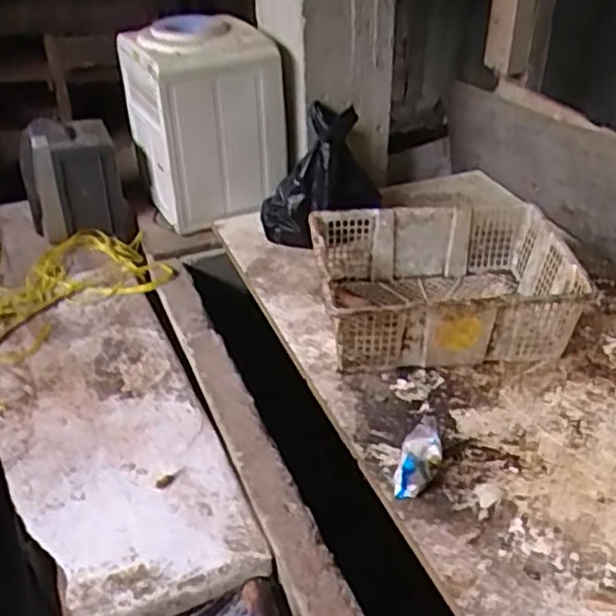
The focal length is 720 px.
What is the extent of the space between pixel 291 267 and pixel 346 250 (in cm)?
12.2

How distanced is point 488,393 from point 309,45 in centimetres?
78.5

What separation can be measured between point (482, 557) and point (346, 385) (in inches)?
14.65

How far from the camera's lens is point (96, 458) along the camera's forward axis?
1.154 metres

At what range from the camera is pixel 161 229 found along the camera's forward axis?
5.396 feet

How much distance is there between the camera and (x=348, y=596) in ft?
3.055

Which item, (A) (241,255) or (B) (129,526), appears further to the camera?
(A) (241,255)

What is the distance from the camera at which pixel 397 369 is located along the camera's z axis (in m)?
1.223

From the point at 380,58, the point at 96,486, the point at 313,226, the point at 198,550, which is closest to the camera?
the point at 198,550

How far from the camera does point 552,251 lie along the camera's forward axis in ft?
4.395

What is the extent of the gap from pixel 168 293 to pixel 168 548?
624mm

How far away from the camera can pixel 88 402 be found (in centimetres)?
125.2

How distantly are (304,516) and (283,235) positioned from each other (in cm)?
68.4

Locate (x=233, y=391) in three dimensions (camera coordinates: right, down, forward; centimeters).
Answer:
(-13.0, 14.6, 125.2)

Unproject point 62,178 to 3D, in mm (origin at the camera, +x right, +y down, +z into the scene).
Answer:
(-537, -283, 1586)

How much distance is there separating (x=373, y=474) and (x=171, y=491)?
310 mm

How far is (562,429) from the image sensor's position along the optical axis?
45.19 inches

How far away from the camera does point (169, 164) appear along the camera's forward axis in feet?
4.988

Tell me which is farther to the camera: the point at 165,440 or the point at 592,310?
the point at 592,310

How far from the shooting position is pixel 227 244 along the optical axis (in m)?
1.559

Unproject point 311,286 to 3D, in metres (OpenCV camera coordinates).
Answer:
(0.007, -0.043, 1.408)

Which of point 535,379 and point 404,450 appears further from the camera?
point 535,379

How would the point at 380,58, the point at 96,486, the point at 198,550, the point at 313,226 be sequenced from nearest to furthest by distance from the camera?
the point at 198,550 → the point at 96,486 → the point at 313,226 → the point at 380,58
